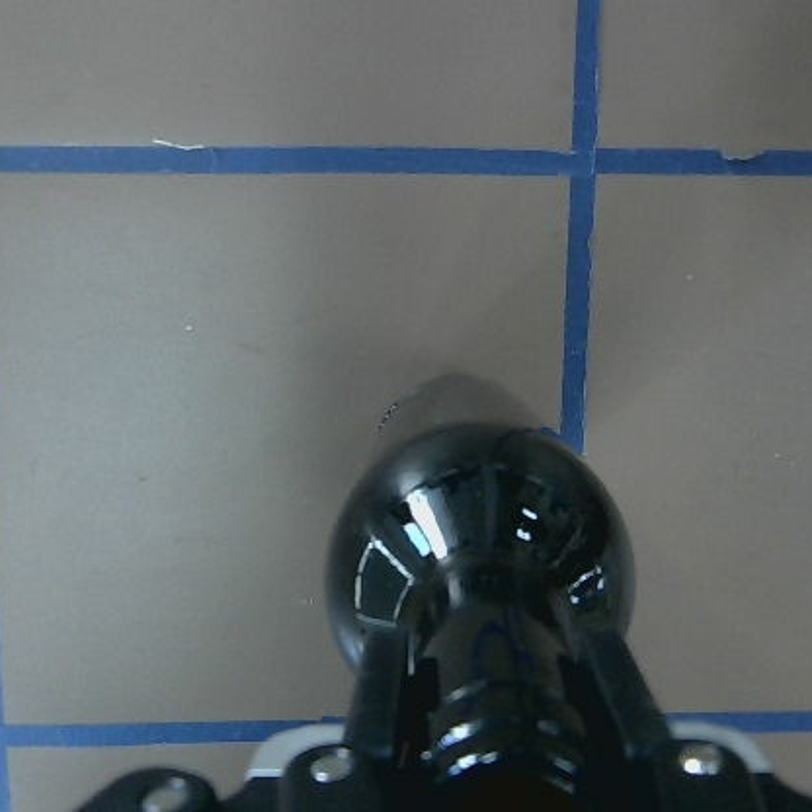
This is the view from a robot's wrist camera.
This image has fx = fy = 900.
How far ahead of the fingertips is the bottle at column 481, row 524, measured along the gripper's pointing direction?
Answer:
Approximately 3.8 cm.
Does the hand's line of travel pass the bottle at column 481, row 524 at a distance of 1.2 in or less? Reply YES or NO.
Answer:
YES.
